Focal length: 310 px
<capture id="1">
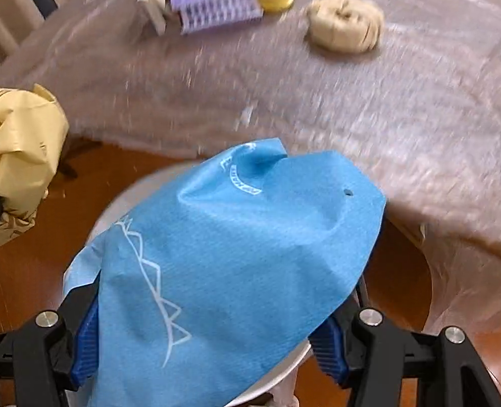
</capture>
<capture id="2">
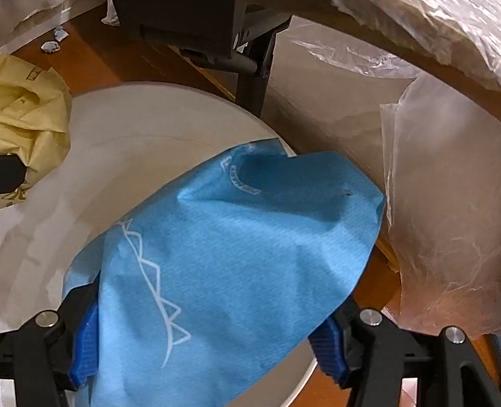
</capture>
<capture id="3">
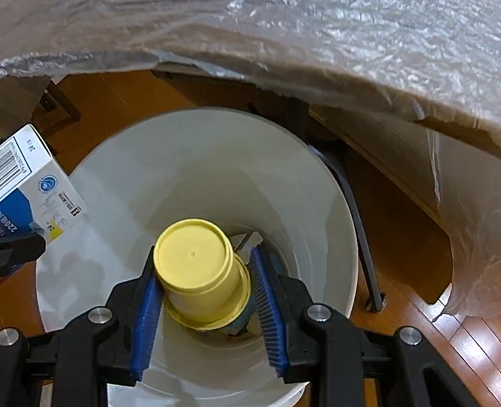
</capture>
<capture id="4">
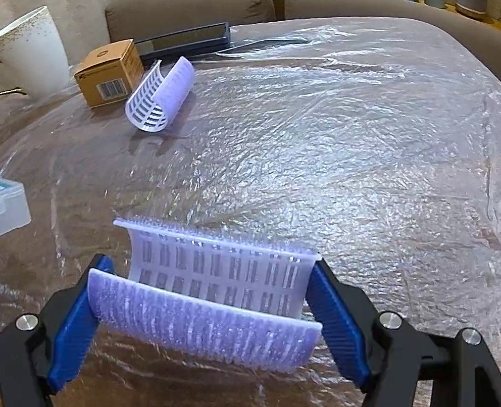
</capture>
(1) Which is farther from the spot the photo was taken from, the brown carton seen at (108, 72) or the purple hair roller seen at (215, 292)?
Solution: The brown carton
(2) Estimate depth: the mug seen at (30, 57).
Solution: 27.7 centimetres
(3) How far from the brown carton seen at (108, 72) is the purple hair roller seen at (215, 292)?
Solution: 25.3 centimetres
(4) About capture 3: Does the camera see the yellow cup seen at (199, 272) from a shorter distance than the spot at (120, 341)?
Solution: No
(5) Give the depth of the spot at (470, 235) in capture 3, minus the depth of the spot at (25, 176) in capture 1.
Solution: 29.9 centimetres
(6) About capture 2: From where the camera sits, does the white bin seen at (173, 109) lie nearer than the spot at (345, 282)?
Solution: No
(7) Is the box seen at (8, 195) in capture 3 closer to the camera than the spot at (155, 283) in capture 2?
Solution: No
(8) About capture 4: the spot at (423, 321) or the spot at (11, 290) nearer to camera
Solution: The spot at (423, 321)
